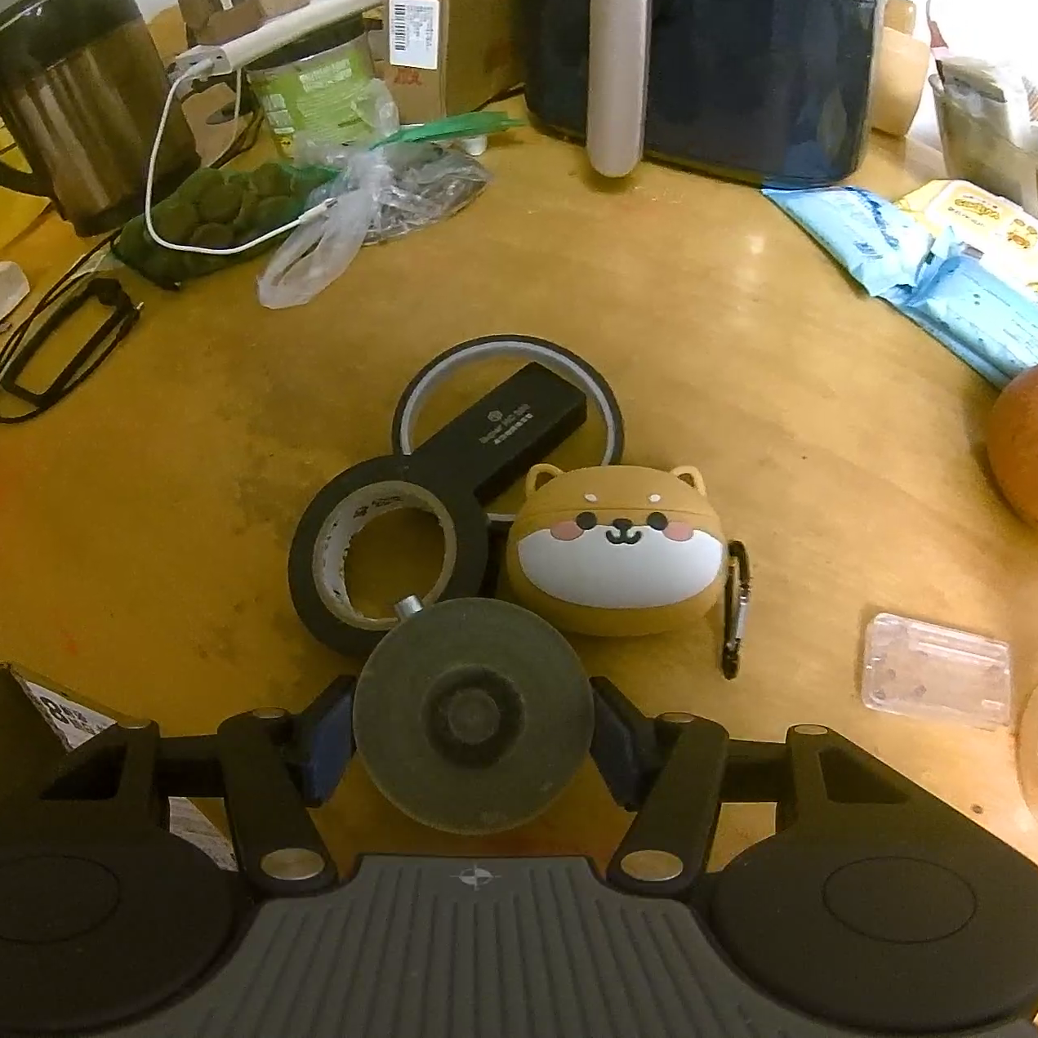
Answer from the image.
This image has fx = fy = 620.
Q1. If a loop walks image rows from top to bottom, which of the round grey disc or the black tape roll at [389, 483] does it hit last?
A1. the round grey disc

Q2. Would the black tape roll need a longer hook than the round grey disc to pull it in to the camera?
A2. yes

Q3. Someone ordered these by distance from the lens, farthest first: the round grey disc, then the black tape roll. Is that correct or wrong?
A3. wrong

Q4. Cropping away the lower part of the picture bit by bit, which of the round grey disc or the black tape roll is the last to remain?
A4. the black tape roll

